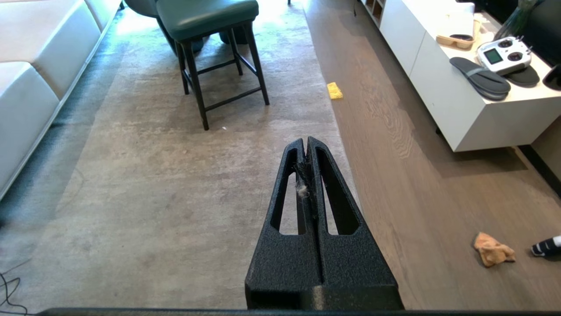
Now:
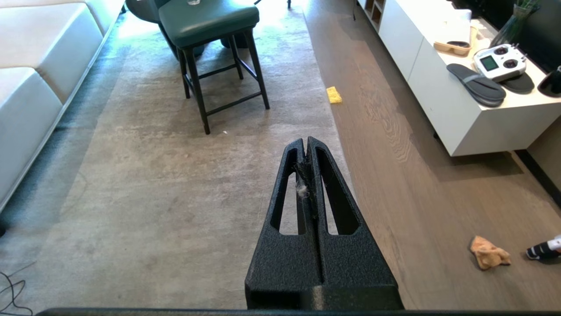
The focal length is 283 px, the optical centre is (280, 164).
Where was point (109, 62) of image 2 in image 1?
[107, 58]
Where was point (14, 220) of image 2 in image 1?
[9, 217]
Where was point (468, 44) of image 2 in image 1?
[471, 38]
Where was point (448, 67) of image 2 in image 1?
[451, 61]
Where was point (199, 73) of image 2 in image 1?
[198, 68]
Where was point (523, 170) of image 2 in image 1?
[527, 166]
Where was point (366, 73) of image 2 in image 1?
[367, 68]
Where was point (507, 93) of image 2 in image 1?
[512, 86]
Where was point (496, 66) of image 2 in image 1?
[500, 59]
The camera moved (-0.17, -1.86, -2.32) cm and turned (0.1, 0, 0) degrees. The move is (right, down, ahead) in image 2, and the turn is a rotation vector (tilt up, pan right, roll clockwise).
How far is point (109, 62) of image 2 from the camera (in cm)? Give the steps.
In image 1: (107, 58)
Lens distortion: small
With the camera's turn undone = (107, 58) rotated by (-0.1, 0, 0) degrees = (107, 59)
Parallax in y = 59 - 62 = -3 px, too small to triangulate
Depth by eye ≈ 212.4 cm
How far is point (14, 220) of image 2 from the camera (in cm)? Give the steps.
In image 1: (9, 217)
Lens distortion: small
With the camera's turn undone = (9, 217) rotated by (-0.1, 0, 0) degrees = (9, 218)
Parallax in x = 9 - 14 = -5 px, too small to triangulate
Depth by eye ≈ 134.7 cm
